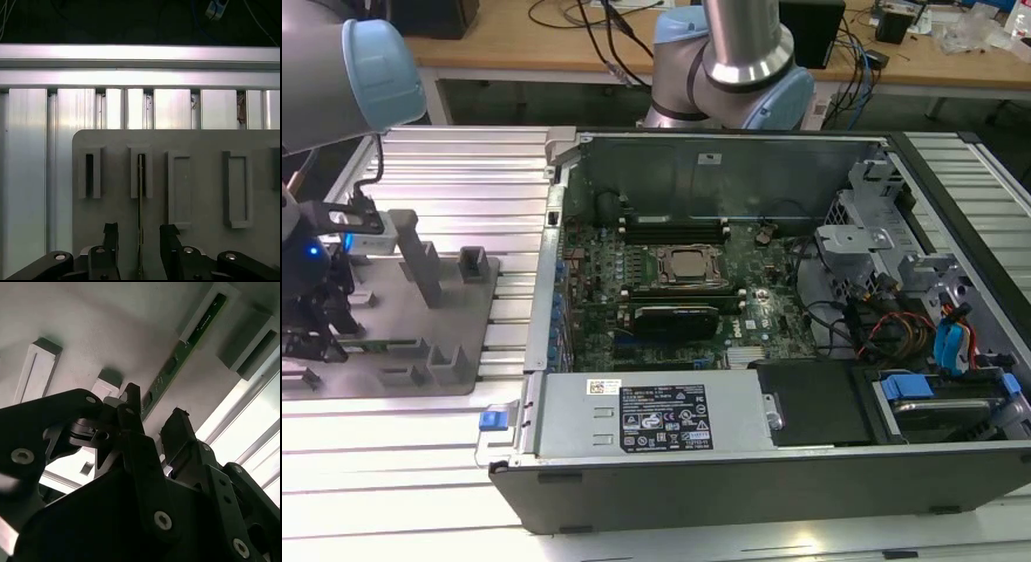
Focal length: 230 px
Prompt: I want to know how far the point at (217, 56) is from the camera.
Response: 202 millimetres

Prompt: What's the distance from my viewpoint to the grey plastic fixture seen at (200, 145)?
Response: 188 millimetres

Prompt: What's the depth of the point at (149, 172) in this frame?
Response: 163 millimetres

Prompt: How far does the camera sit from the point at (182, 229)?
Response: 183 millimetres

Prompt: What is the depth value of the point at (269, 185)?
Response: 193 millimetres

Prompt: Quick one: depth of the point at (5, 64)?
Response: 185 millimetres

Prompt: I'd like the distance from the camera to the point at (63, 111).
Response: 186 millimetres

